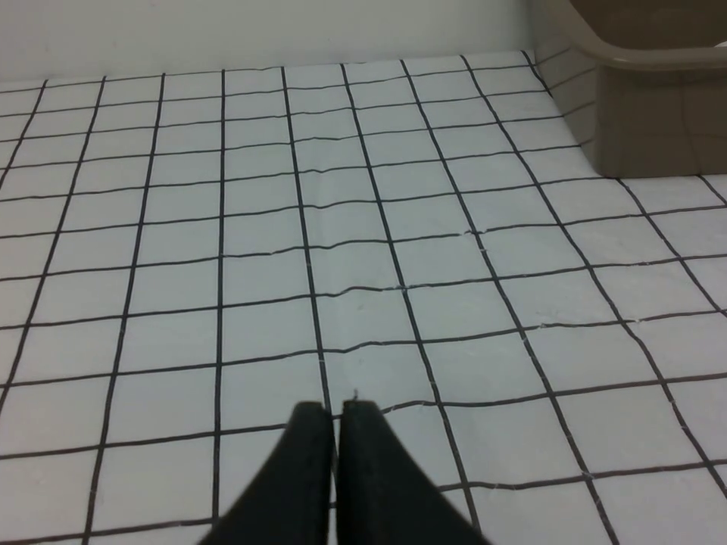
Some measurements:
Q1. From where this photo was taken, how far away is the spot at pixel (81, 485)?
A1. Roughly 263 millimeters.

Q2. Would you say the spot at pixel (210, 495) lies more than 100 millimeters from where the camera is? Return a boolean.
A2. true

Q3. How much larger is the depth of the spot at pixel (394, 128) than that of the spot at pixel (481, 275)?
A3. Around 119 millimeters deeper.

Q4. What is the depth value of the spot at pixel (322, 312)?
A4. 337 millimeters or so.

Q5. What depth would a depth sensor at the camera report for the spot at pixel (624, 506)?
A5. Around 259 millimeters.

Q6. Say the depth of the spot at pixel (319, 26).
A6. 542 millimeters or so.

